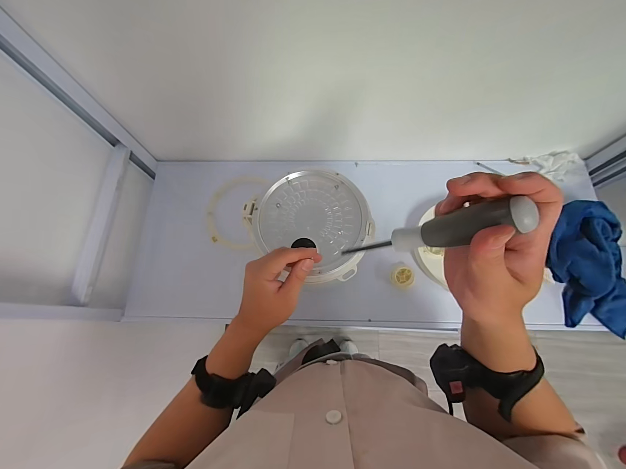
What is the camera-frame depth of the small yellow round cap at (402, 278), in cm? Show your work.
Edges: (391, 277), (414, 277)
True size across the line of sight ≈ 5.0 cm
Size in the image = 414 − 391 = 23 px
Focal length ≈ 270 px
Distance from the camera = focal length × true size ÷ size in the image = 270 × 5.0 ÷ 23 = 58.7 cm
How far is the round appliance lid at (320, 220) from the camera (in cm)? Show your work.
Edges: (252, 226), (374, 226)
True size across the line of sight ≈ 20.0 cm
Size in the image = 374 − 252 = 122 px
Distance from the camera = focal length × true size ÷ size in the image = 270 × 20.0 ÷ 122 = 44.3 cm
